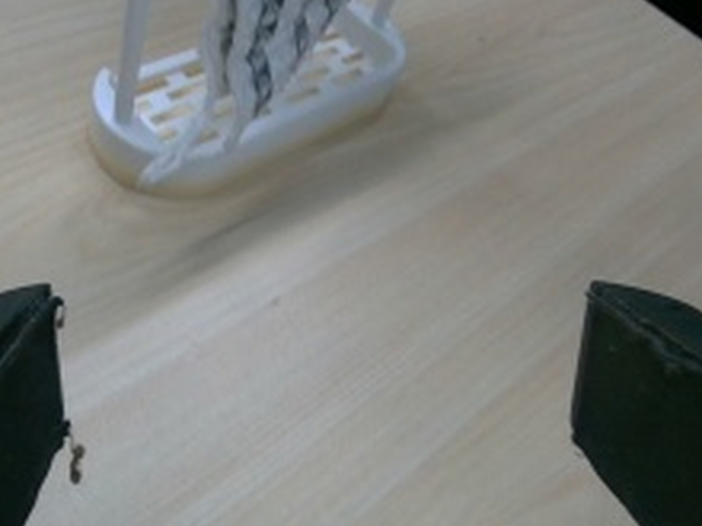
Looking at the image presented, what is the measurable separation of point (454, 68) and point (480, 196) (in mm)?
98

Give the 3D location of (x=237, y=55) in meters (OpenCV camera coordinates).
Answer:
(-0.038, -0.068, 0.226)

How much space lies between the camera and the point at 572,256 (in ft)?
1.108

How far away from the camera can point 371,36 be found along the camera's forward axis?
35.6 centimetres

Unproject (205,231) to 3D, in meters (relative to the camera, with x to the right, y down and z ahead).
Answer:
(-0.059, -0.013, 0.275)

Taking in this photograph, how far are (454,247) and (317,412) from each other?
11.0 centimetres

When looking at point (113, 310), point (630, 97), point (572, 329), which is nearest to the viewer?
point (113, 310)

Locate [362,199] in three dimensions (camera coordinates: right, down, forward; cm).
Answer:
(0.4, -2.9, 31.5)

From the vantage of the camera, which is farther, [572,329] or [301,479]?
[572,329]

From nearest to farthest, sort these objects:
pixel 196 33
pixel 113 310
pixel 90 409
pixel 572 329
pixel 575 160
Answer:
pixel 90 409 < pixel 113 310 < pixel 572 329 < pixel 196 33 < pixel 575 160

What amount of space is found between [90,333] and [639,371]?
19.2 centimetres

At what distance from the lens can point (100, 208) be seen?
0.867 ft

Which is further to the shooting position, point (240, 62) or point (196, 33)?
point (196, 33)

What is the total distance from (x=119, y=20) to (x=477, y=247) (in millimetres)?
206

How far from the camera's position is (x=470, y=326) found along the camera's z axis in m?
0.291

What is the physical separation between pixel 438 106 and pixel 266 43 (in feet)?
0.517

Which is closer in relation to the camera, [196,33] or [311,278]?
[311,278]

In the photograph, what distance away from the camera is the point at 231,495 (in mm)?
216

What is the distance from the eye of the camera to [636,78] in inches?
18.07

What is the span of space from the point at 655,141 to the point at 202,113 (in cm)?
28.9

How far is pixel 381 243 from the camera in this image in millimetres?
303

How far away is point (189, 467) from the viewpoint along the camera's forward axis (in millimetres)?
216

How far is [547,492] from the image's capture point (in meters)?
0.256
